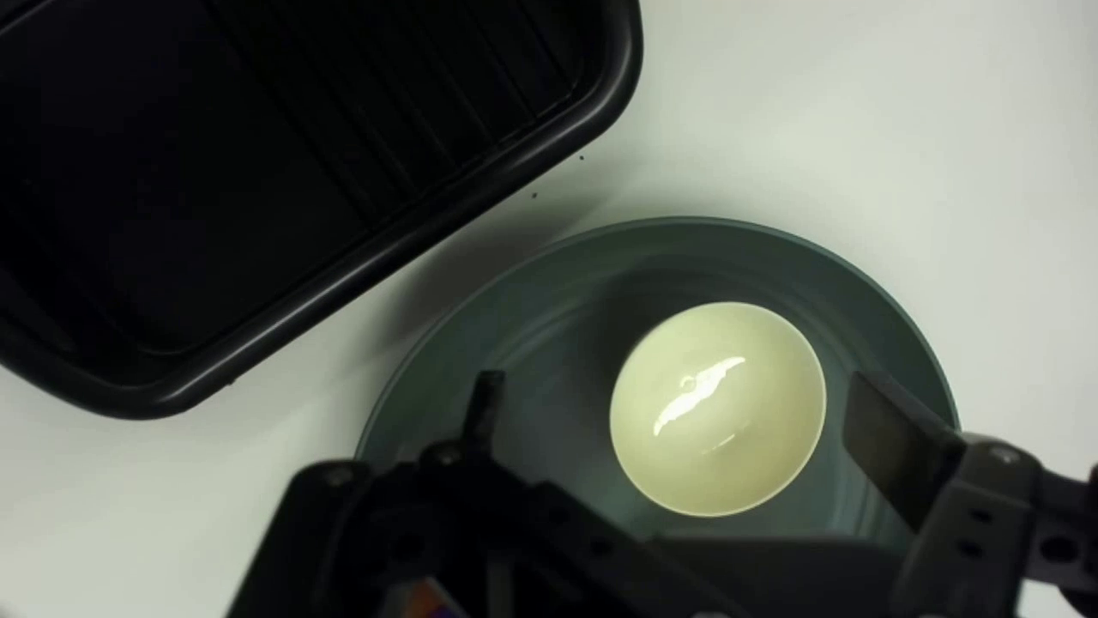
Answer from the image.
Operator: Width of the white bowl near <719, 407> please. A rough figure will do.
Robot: 8 cm
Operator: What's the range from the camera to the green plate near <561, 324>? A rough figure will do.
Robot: 25 cm
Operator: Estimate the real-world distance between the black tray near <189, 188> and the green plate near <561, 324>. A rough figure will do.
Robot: 15 cm
